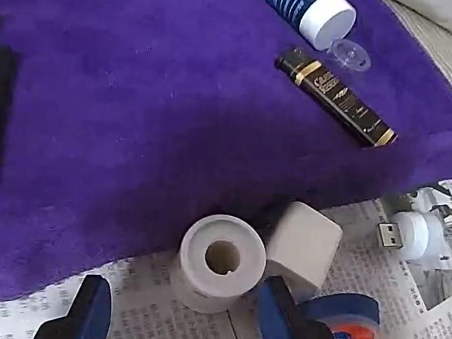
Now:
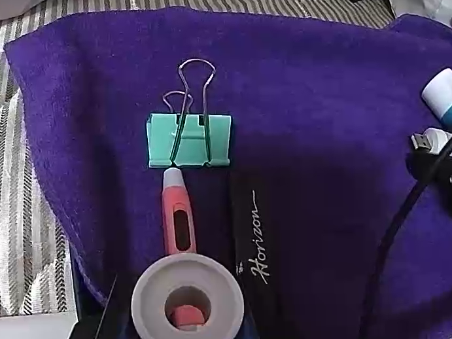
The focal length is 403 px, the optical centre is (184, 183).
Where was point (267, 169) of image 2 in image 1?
[25, 48]
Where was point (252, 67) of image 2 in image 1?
out of view
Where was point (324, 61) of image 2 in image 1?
out of view
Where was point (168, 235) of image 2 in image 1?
out of view
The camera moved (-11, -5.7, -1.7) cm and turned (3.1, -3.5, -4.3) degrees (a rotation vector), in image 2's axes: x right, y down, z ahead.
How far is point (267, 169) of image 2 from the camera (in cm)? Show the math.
Same point in image 1: (25, 48)
Lens distortion: too large to triangulate
Depth by eye ≈ 21.4 cm
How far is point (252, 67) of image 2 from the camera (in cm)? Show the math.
Same point in image 1: out of view, so can't triangulate
Depth by eye ≈ 24.6 cm
